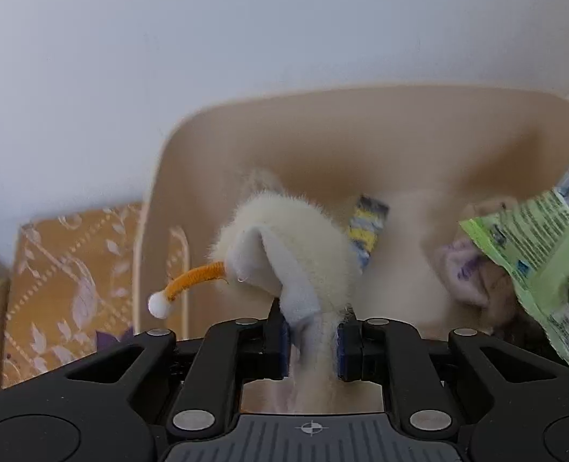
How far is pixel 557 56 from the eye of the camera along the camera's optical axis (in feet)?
0.852

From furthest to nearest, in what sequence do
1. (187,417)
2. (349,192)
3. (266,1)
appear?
1. (349,192)
2. (266,1)
3. (187,417)

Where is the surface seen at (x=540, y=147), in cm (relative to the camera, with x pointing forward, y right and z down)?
(25.3, 19.2, -6.1)

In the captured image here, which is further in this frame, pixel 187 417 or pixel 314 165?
pixel 314 165

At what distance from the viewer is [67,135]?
306 millimetres

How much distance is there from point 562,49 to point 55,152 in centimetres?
45.8

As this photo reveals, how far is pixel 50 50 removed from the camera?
0.240 m

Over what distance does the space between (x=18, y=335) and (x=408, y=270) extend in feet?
1.168

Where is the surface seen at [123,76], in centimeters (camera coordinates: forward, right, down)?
(26.9, -12.4, -11.4)

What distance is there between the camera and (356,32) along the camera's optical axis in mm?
254

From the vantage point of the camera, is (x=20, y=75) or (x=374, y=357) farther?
(x=20, y=75)

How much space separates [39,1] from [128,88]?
0.336 ft

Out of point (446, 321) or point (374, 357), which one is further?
point (446, 321)

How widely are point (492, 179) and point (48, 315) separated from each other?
15.83 inches

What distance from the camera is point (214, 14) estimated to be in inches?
9.39

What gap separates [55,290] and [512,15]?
0.456m

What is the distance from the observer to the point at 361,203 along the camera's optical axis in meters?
0.298

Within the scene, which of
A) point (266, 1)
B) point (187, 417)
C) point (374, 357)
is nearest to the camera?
point (187, 417)

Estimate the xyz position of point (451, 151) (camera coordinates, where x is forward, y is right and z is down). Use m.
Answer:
(0.276, 0.124, -0.058)

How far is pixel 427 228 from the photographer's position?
29.7 centimetres

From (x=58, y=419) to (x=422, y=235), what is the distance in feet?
0.921

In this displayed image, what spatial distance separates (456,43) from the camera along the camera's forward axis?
0.258m

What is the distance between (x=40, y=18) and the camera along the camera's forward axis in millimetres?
217
